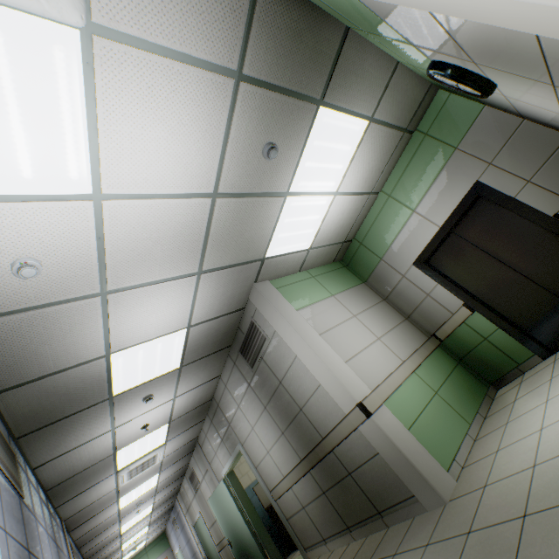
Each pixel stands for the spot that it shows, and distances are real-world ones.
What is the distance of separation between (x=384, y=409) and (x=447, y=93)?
4.33m

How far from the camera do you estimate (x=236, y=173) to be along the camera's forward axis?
2.72 metres

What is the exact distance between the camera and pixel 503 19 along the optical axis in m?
1.04

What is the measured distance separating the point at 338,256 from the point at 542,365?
3359 millimetres

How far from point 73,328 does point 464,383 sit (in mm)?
5056

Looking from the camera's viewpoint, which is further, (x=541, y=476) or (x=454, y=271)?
(x=454, y=271)

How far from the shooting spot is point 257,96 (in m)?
2.35

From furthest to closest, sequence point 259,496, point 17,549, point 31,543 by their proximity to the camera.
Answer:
point 259,496
point 31,543
point 17,549

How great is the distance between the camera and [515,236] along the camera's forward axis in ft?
12.4

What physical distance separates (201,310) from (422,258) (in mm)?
3586

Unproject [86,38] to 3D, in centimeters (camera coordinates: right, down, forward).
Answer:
(-106, -132, 154)

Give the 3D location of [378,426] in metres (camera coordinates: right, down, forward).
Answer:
(1.10, 1.63, 3.10)

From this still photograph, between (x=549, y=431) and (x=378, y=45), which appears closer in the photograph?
(x=549, y=431)

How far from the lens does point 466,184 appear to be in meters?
3.97

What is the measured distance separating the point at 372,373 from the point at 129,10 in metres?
4.04

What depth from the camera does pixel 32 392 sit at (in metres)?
2.91

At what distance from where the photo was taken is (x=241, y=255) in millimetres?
3609

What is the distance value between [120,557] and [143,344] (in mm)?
14282

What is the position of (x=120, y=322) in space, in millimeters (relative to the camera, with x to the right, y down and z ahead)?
(-1731, 472, 3053)

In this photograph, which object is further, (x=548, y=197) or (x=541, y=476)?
(x=548, y=197)

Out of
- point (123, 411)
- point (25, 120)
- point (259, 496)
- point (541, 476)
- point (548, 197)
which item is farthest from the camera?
point (259, 496)

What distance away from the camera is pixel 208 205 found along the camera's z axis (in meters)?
2.77

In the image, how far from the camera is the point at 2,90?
1.46 metres
